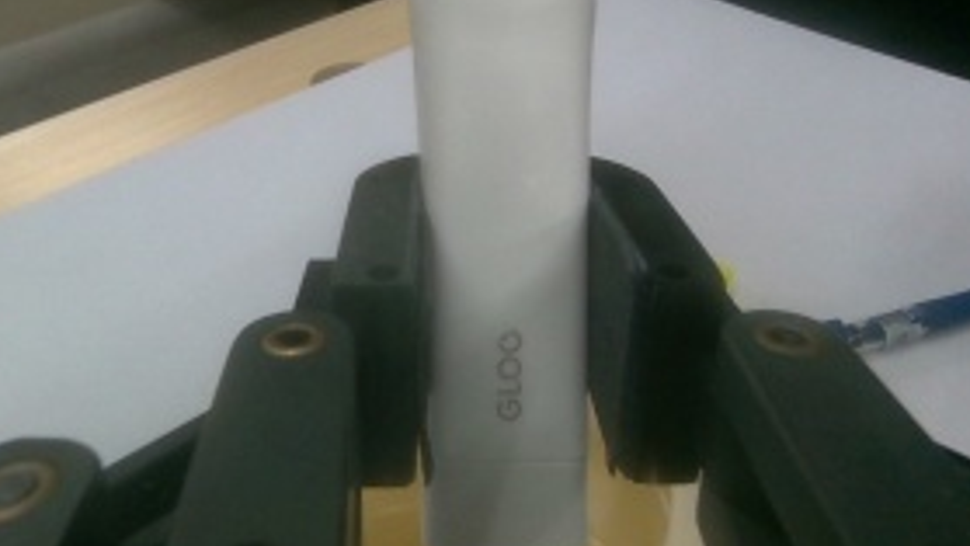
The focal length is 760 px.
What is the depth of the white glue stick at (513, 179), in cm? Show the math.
True size ≈ 2.0 cm
Endpoints: (422, 179), (585, 179)
Apparent size = 585 − 422 = 163 px
Depth = focal length × true size / apparent size = 760 × 2.0 / 163 = 9.3 cm
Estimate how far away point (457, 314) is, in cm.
9.2
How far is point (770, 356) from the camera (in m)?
0.068
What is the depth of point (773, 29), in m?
0.502
